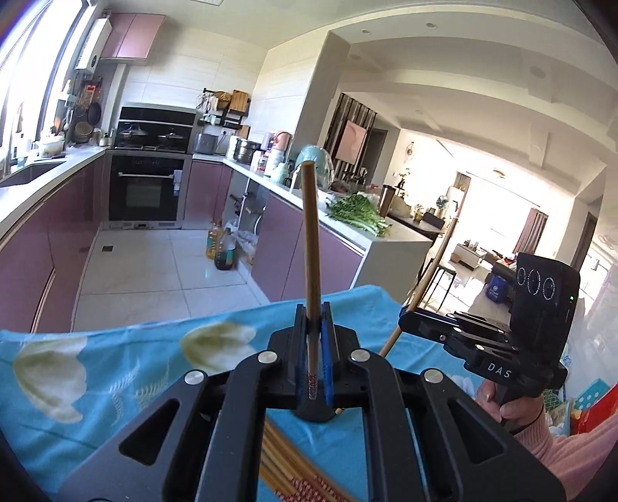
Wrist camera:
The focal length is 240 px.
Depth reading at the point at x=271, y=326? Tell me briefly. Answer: The point at x=271, y=326 sits about 0.43 meters away.
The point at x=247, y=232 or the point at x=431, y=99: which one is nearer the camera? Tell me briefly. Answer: The point at x=247, y=232 is closer.
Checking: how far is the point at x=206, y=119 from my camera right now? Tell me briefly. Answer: 2.19 meters or so.
